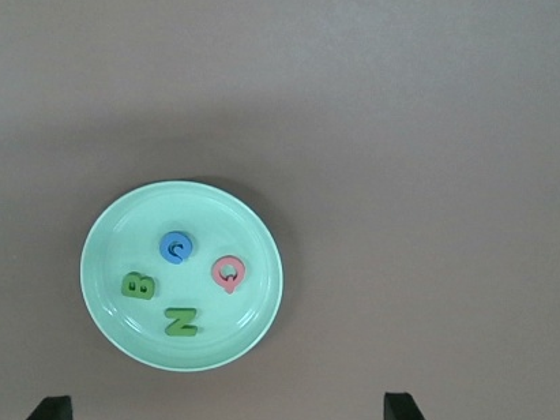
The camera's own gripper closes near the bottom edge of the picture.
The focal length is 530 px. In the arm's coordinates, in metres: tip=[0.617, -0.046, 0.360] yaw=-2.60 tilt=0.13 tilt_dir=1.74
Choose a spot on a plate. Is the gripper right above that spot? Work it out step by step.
Plate: at (183, 277)
Spot straight below the gripper: (265, 187)
Error right in the image ≈ -0.085 m
Error up in the image ≈ -0.093 m
Image right, in the arm's axes = (cos(yaw), sin(yaw)) = (cos(-2.60), sin(-2.60)) = (-0.857, -0.516)
Image up, in the arm's axes = (-sin(yaw), cos(yaw)) = (0.516, -0.857)
Move = error right × image right + error up × image up = -0.085 × (-0.857, -0.516) + (-0.093) × (0.516, -0.857) = (0.025, 0.124) m
Goal = tip + move = (0.617, -0.046) + (0.025, 0.124) = (0.642, 0.078) m
Distance to move = √(0.025² + 0.124²) = 0.126 m
Lined up (within 0.02 m)? 0.126 ≥ 0.02, so no
